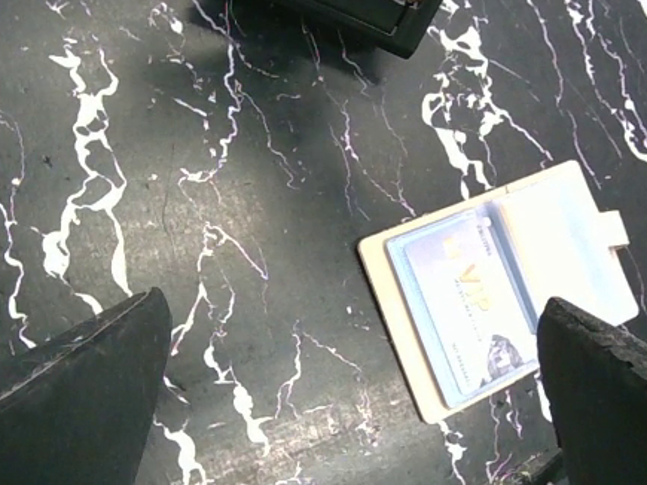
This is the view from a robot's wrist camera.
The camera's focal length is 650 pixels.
3D dist pixel (191, 259) to pixel (268, 161) (centimeters) = 7
sensor-to-pixel (332, 344) distance (centimeters) = 33
pixel (500, 180) camera distance (centimeters) = 38
distance from pixel (332, 344) to pixel (473, 307) (centimeters) = 8
lens-to-pixel (454, 223) distance (centimeters) = 35
pixel (500, 180)–pixel (454, 223) distance (centimeters) = 5
camera range to pixel (473, 307) (centimeters) = 35
